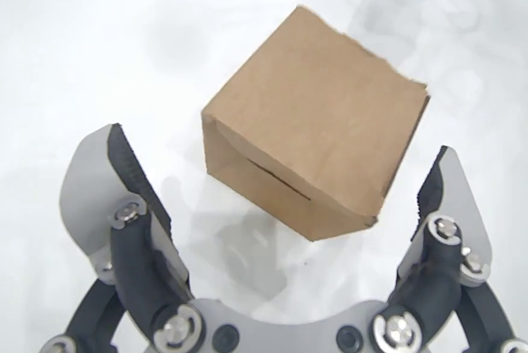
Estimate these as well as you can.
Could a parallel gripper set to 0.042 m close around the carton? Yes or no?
No.
